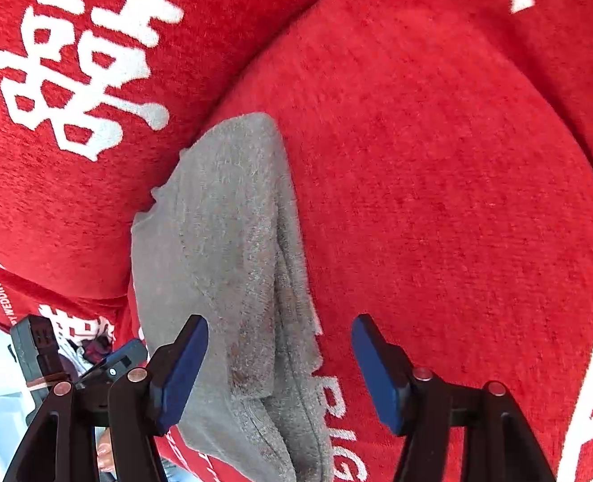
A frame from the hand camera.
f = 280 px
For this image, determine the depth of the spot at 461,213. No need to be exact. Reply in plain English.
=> That's 11 cm.
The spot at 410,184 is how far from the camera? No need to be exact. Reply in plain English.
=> 12 cm, roughly.
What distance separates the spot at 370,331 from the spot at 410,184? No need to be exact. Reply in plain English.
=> It comes to 7 cm.
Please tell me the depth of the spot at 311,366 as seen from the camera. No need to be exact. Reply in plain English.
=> 14 cm or so.
